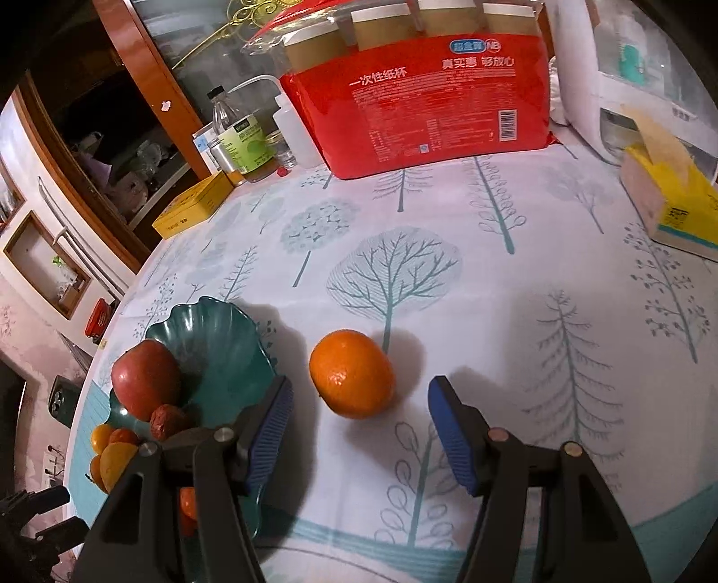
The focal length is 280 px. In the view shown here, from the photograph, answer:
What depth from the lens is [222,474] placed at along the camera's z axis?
0.058 meters

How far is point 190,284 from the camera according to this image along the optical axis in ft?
0.975

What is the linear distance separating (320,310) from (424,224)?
10.9 centimetres

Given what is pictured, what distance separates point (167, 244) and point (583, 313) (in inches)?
24.93

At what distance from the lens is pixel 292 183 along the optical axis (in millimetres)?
359

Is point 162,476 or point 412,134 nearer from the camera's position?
point 162,476

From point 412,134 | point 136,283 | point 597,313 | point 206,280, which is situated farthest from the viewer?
point 136,283

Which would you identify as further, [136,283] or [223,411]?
[136,283]

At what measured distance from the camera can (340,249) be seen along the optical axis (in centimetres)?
22.9

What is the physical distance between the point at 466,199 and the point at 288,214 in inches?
7.82

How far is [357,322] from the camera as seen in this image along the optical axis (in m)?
0.180

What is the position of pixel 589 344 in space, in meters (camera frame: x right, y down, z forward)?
(0.131, 0.020, 0.116)

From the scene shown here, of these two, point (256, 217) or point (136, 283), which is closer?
point (256, 217)

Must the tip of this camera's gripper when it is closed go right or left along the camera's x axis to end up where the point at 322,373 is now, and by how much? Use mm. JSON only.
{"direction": "left", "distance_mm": 18}

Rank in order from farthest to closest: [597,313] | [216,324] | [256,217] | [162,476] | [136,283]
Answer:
[136,283] > [256,217] > [216,324] > [597,313] > [162,476]

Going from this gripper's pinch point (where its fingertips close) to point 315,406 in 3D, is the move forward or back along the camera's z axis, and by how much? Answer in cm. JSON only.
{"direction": "forward", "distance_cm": 2.5}

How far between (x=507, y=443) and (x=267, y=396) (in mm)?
89

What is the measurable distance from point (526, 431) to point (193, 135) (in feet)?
2.273

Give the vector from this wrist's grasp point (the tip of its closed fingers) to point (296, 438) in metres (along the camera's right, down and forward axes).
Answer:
(-0.038, 0.040, 0.016)

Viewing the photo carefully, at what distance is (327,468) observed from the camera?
130 mm

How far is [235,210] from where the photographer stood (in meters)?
0.382

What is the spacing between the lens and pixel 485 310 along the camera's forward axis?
0.153 m

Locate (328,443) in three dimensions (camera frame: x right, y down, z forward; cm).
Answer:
(-1.8, 7.4, 13.9)

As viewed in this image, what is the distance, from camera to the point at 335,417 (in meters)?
0.147

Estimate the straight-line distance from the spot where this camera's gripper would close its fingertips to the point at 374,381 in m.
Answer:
0.015

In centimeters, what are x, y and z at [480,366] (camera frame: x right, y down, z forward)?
(6.5, 3.1, 13.6)
